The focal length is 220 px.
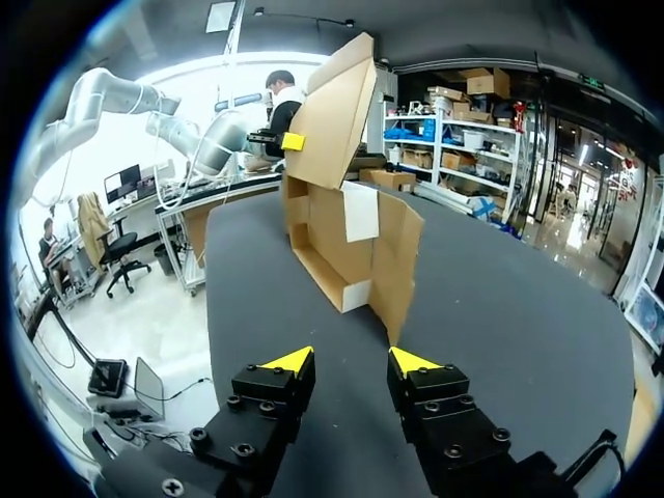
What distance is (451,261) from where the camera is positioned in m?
0.361

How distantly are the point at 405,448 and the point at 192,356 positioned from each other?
1.271 m

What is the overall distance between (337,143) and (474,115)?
9.106 ft

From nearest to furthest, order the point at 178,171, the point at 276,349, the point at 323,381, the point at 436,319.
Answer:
the point at 323,381
the point at 276,349
the point at 436,319
the point at 178,171

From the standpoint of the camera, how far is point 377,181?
218.1 cm

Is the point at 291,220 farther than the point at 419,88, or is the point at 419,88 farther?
the point at 419,88

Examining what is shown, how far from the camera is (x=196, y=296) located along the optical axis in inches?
54.27

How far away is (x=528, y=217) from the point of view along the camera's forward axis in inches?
69.18

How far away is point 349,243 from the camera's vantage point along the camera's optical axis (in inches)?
10.77

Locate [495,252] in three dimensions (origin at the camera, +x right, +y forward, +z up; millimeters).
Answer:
(322, 399, 30)

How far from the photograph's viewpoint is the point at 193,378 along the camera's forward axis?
0.777 m

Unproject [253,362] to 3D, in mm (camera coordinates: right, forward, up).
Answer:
(-95, 190, -97)

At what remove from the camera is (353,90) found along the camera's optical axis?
157 mm

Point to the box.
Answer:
(348,244)

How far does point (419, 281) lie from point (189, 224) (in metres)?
1.662

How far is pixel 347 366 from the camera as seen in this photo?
0.631 ft

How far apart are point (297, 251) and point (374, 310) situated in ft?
0.630

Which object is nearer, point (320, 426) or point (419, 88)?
point (320, 426)
